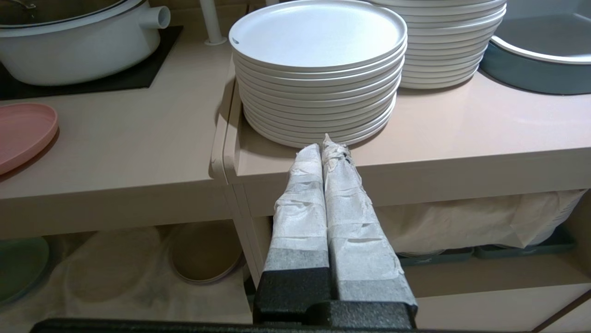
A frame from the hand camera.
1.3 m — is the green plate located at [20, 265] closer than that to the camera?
Yes
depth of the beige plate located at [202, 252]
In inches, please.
About 29.8 in.
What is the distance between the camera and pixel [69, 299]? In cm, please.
Roughly 72.0 cm from the viewpoint.
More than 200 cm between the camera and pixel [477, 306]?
No
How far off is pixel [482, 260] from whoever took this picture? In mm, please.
Approximately 772 mm.
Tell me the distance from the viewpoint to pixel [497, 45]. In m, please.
It's about 0.492 m away.
